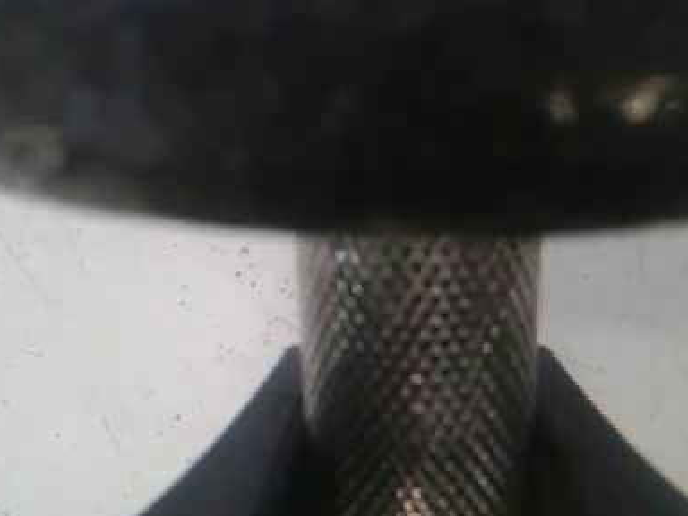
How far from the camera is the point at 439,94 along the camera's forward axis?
0.079 m

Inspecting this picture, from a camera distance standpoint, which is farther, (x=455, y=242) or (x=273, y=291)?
(x=273, y=291)

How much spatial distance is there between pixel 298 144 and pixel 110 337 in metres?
0.127

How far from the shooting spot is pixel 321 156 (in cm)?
8.4

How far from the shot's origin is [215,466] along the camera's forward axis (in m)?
0.089

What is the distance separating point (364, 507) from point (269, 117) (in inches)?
1.60

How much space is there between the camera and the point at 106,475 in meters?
0.203

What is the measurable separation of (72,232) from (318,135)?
12.9 cm

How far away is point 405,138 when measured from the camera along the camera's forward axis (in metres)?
0.081

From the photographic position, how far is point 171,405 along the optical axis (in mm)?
197

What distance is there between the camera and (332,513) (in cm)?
9.5

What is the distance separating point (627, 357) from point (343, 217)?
9.9 centimetres

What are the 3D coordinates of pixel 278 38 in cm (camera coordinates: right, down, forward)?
(-0.6, -2.0, 8.1)

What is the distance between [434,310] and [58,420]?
0.141 metres

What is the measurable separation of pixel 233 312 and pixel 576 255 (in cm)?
7.2

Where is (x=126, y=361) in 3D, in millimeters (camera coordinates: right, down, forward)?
(-47, 22, 199)

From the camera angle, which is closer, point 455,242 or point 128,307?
point 455,242

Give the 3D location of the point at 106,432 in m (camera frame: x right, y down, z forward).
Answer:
(-0.051, 0.038, 0.202)

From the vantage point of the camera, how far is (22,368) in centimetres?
20.7

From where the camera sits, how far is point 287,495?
0.280ft

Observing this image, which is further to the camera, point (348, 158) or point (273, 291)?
point (273, 291)
